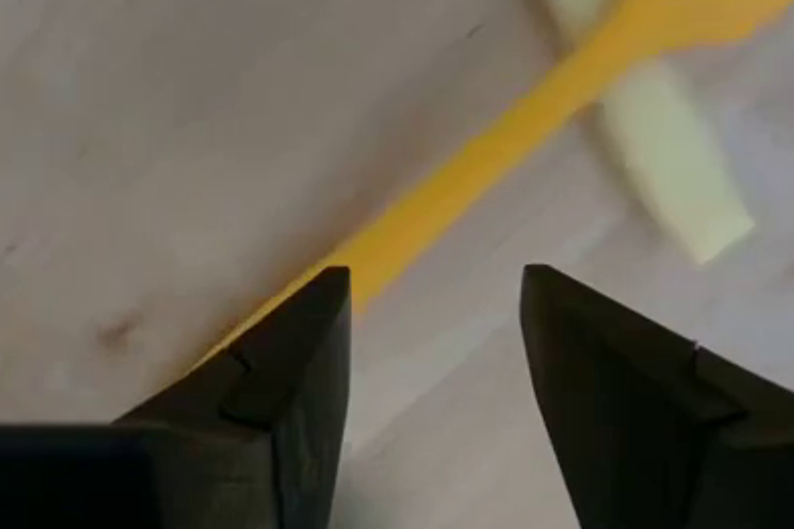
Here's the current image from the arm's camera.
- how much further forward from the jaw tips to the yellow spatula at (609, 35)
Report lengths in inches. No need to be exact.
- 2 inches
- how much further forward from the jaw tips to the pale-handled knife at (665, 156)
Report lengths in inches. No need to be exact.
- 2 inches
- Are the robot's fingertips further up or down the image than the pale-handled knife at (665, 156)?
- down
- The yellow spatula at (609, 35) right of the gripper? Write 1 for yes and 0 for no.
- 1
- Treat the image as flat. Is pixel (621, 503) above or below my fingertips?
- below
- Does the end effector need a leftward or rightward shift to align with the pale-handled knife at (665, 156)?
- right
